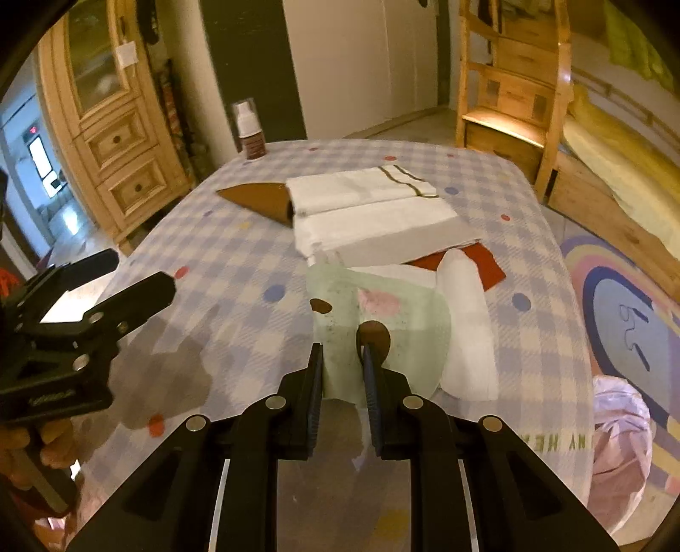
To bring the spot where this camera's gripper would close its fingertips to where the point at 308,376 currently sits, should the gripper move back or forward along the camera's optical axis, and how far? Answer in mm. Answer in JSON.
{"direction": "back", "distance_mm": 39}

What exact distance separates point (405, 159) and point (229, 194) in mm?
210

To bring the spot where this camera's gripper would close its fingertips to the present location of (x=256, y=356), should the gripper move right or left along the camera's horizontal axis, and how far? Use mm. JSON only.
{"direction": "left", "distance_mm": 51}

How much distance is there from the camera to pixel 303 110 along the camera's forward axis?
103.1 centimetres

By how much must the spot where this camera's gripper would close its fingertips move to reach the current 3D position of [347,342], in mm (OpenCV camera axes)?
(1, -13, -14)

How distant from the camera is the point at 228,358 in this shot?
0.14 m

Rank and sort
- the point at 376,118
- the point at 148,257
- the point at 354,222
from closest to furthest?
the point at 354,222 < the point at 148,257 < the point at 376,118

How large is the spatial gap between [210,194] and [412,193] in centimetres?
24.3

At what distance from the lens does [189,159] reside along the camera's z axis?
41.88 inches

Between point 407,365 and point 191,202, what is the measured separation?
314 mm

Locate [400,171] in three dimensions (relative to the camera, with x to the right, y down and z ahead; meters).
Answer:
(0.056, -0.116, 0.235)

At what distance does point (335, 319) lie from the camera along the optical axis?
0.12 m

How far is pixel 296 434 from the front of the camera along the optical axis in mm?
64

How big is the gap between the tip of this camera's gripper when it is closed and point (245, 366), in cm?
5.7

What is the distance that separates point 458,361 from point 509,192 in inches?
8.57

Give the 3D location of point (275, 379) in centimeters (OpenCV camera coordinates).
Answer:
(-3.6, 4.8, 13.0)

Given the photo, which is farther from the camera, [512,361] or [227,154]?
[227,154]

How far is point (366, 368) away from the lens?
3.93 inches

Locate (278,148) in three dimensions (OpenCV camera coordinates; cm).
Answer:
(-10.0, -21.7, 35.5)

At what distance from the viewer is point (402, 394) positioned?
0.08 metres

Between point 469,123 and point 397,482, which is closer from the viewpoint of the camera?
point 397,482

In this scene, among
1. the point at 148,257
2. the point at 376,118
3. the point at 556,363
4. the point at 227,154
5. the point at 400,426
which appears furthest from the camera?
the point at 376,118

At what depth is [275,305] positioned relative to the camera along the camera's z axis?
162mm

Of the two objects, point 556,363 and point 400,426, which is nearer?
point 400,426

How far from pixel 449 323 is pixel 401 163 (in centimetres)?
22.5

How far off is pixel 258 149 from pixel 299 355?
31.4cm

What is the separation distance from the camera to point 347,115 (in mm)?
1240
